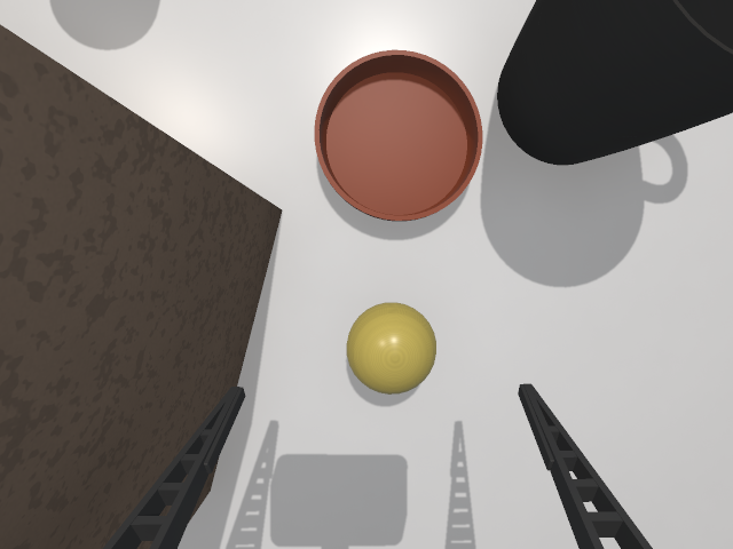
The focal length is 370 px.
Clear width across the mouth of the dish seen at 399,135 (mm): 85 millimeters
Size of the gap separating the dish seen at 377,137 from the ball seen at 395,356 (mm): 44 millimeters
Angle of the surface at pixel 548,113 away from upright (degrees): 5 deg
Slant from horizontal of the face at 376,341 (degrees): 30 deg
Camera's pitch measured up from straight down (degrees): 2 deg
